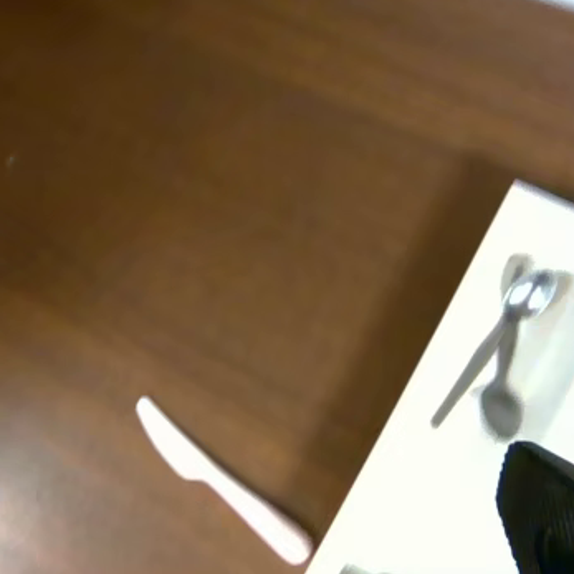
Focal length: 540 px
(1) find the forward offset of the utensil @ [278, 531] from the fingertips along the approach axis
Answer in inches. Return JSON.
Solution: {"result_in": 8.2}
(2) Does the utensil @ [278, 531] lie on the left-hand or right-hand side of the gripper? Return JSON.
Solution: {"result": "right"}
